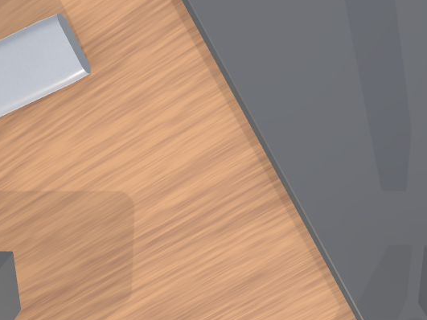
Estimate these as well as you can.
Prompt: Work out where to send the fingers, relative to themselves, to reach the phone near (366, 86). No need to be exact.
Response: Right by 4 centimeters, up by 5 centimeters and forward by 2 centimeters

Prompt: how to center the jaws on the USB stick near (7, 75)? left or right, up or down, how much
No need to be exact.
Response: Left by 6 centimeters and up by 5 centimeters

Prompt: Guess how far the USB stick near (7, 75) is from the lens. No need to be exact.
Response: Approx. 13 centimeters

